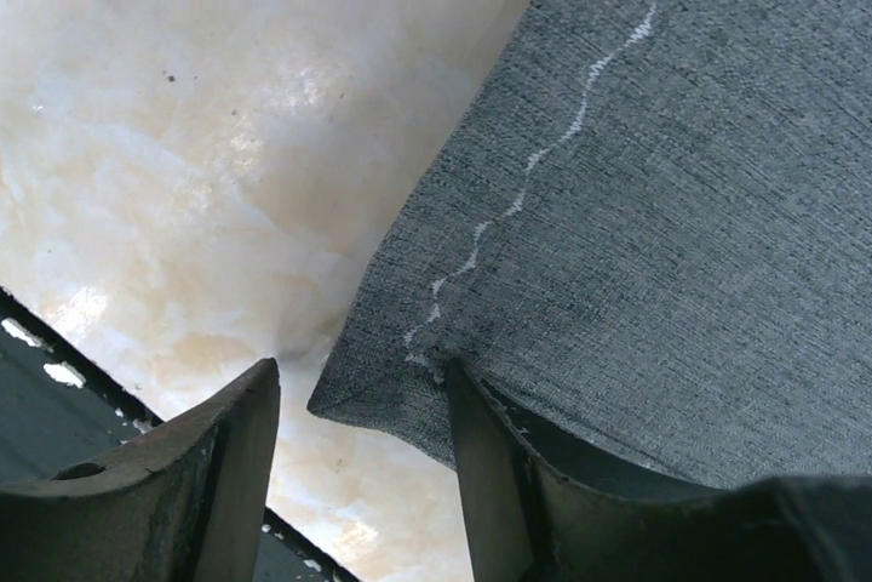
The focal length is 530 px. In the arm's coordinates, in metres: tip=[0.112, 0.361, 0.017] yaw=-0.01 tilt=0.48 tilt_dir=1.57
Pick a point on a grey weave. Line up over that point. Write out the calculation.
Grey weave: pixel (664, 302)
Where the gripper would land: (363, 366)
Gap right in the image ≈ 0.083 m
Gap up in the image ≈ 0.021 m
Image right, in the arm's axes = (cos(yaw), sin(yaw)) = (cos(-0.01), sin(-0.01)) = (1.000, -0.010)
Image up, in the arm's axes = (-sin(yaw), cos(yaw)) = (0.010, 1.000)
Move = gap right · image right + gap up · image up = 0.083 · (1.000, -0.010) + 0.021 · (0.010, 1.000) = (0.083, 0.020) m
New position = tip + move = (0.112, 0.361) + (0.083, 0.020) = (0.195, 0.381) m
Distance to move = √(0.083² + 0.020²) = 0.085 m
Lined up before moving (within 0.02 m)? 0.085 ≥ 0.02, so no
